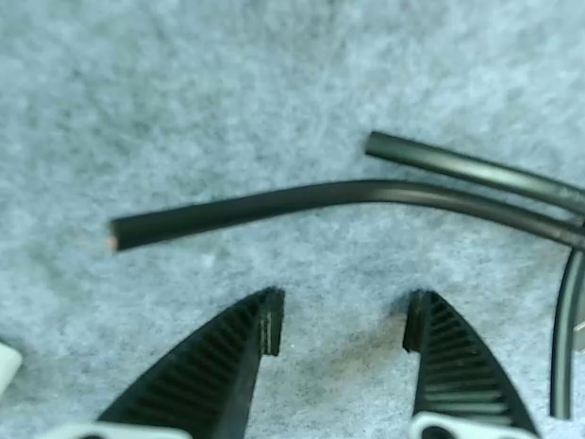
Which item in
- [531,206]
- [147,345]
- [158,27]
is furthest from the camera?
[147,345]

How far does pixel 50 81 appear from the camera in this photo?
0.134 meters

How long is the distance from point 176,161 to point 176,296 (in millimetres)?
58

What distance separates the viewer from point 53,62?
0.131 metres

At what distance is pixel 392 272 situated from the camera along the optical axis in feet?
0.544

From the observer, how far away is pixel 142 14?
125mm

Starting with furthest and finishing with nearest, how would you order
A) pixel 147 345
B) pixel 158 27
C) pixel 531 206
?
1. pixel 147 345
2. pixel 531 206
3. pixel 158 27

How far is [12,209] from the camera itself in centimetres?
15.5

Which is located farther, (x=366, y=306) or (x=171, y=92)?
(x=366, y=306)

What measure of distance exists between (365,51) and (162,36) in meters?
0.061

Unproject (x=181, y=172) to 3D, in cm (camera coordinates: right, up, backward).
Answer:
(-3.8, 1.6, -14.9)

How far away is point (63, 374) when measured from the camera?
19.5 cm

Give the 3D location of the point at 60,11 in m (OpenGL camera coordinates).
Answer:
(-0.066, 0.059, -0.124)

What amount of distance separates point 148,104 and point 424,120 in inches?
3.52

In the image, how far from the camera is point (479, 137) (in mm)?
142

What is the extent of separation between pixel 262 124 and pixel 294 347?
0.327 ft

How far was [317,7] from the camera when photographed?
125mm

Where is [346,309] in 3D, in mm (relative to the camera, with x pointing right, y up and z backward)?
(22, -37, -175)

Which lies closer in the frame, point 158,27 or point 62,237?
point 158,27

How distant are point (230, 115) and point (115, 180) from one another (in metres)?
0.047

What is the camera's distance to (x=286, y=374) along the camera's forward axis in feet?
0.641

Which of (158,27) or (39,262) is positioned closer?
(158,27)

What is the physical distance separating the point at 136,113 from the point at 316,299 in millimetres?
96
